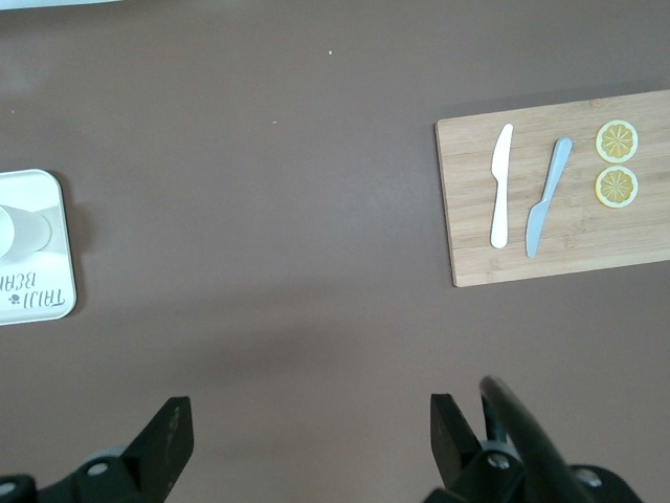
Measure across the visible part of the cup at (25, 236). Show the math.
Real span ≈ 5.9 cm
Endpoints: (25, 211), (25, 254)
Apparent span = 254 - 211 = 43 px
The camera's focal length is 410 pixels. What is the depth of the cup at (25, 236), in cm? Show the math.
Depth = focal length × real span / apparent span = 410 × 5.9 / 43 = 56.3 cm
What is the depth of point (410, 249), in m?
0.588
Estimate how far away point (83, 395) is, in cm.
60.6
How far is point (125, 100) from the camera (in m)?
0.584
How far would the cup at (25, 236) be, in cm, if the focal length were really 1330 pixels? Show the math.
Depth = focal length × real span / apparent span = 1330 × 5.9 / 43 = 182.5 cm
